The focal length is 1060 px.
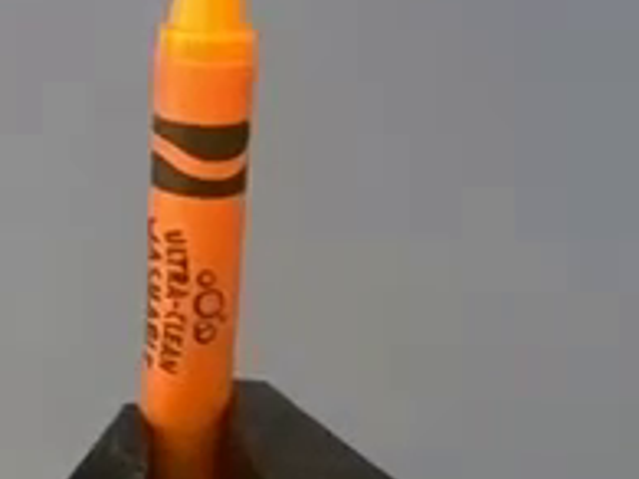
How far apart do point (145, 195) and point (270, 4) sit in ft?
0.20

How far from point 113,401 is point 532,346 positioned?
9.4 cm

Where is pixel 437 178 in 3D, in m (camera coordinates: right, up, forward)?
(0.025, 0.014, 0.260)

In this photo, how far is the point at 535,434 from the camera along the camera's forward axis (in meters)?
0.23

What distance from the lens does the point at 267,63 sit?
278 millimetres

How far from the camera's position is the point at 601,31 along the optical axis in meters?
0.27

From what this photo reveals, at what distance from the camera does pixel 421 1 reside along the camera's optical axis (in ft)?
0.91

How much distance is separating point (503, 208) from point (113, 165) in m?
0.10

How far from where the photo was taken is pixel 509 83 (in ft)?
0.87

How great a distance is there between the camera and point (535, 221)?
25.2cm

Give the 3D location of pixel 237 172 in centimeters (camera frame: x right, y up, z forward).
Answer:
(-0.7, 0.6, 9.4)

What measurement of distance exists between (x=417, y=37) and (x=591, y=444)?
0.342 feet

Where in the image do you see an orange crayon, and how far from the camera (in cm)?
(185, 221), 9.3 cm

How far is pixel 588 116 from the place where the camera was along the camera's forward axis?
0.853 ft

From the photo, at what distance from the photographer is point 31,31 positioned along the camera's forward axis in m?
0.29
